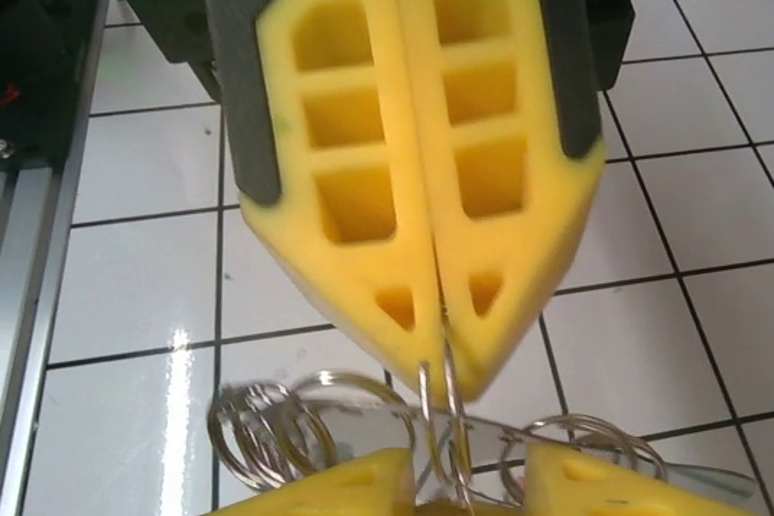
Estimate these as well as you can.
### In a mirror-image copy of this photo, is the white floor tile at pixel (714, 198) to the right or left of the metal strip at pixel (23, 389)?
left

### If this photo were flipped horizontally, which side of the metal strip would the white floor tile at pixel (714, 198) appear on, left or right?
left

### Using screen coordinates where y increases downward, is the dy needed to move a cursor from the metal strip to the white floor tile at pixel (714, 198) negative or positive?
negative

